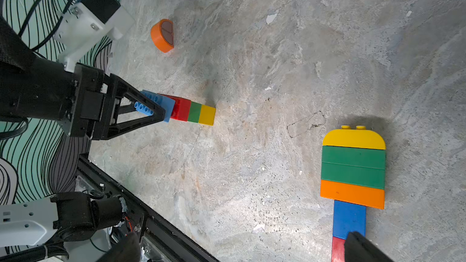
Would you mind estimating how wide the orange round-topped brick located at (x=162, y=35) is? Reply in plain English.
Edge to edge, the orange round-topped brick located at (x=162, y=35) spans 0.050 meters.
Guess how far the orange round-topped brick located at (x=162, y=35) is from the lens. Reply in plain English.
The camera sees the orange round-topped brick located at (x=162, y=35) at a depth of 0.457 meters.
